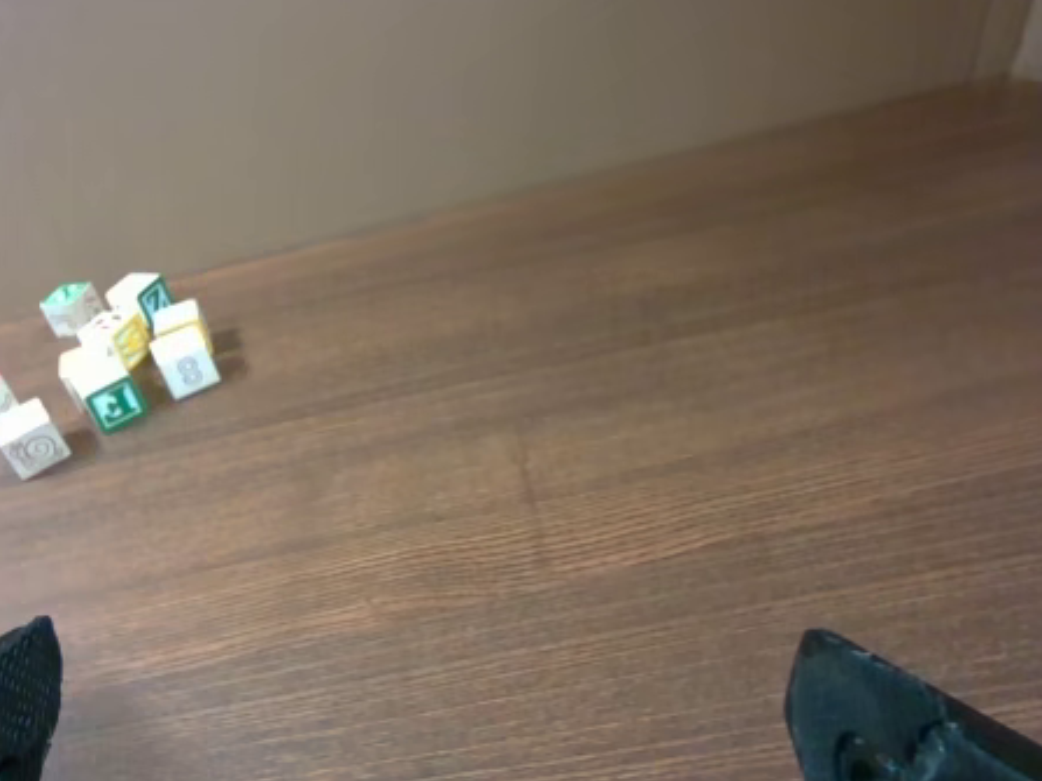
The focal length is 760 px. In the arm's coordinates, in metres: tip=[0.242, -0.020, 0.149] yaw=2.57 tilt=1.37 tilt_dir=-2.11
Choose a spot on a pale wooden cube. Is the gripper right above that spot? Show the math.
Pale wooden cube: at (24, 434)
Going straight down, the gripper lands: below the picture
Error right in the picture ≈ -0.256 m
Error up in the picture ≈ 0.267 m
Picture right, in the arm's axes = (cos(yaw), sin(yaw)) = (cos(2.57), sin(2.57)) = (-0.841, 0.541)
Picture up, in the arm's axes = (-sin(yaw), cos(yaw)) = (-0.541, -0.841)
Move = error right * picture right + error up * picture up = -0.256 * (-0.841, 0.541) + 0.267 * (-0.541, -0.841) = (0.071, -0.363) m
Goal = tip + move = (0.242, -0.020) + (0.071, -0.363) = (0.313, -0.383) m
Length of the move = sqrt(0.071^2 + (-0.363)^2) = 0.370 m
Lined up (within 0.02 m)? 0.370 >= 0.02, so no
